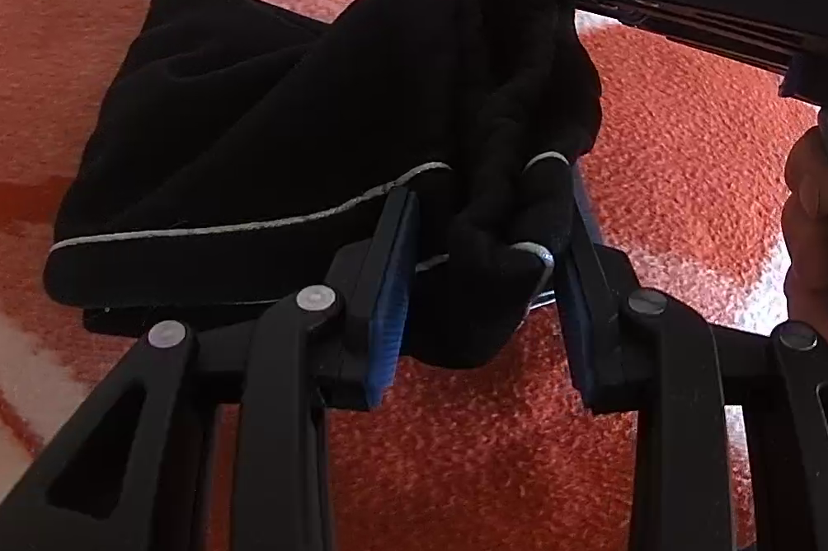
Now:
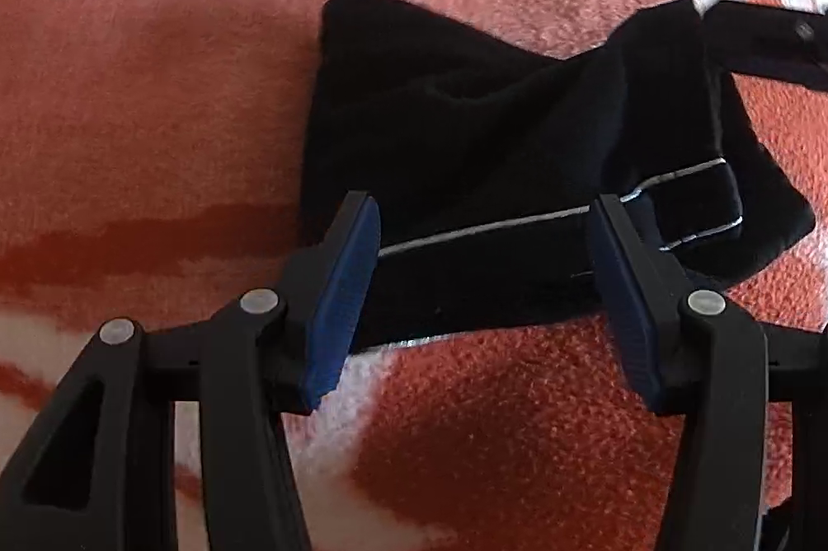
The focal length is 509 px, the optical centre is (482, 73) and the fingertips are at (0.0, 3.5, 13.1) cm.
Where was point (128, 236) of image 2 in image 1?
out of view
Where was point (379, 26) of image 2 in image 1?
[172, 6]
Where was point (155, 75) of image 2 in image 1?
[38, 51]
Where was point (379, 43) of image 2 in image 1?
[165, 22]
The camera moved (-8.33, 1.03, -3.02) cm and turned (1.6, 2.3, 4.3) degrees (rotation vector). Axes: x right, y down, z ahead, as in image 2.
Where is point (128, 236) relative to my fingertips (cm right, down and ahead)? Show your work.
Match in image 1: out of view, so can't triangulate
Depth ≈ 16.5 cm
Right of the camera ≈ -14.6 cm
Down from the camera ≈ 6.8 cm
Offset = (right, down, depth) - fingertips = (-14.6, 6.8, 16.5) - (0.0, 3.5, 13.1) = (-14.6, 3.3, 3.4) cm
Is that point where the fingertips would close? no
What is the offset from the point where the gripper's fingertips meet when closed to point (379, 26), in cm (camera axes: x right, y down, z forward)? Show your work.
Match in image 1: (172, 6)
Lens distortion: too large to triangulate
Depth ≈ 21.2 cm
Right of the camera = (x - centre x) × depth / focal length = (379 - 482) × 21.2 / 509 = -4.3 cm
Down from the camera = (y - centre y) × depth / focal length = (26 - 73) × 21.2 / 509 = -2.0 cm
Offset = (right, down, depth) - fingertips = (-4.3, -2.0, 21.2) - (0.0, 3.5, 13.1) = (-4.3, -5.5, 8.1) cm
Is that point where the fingertips would close? no
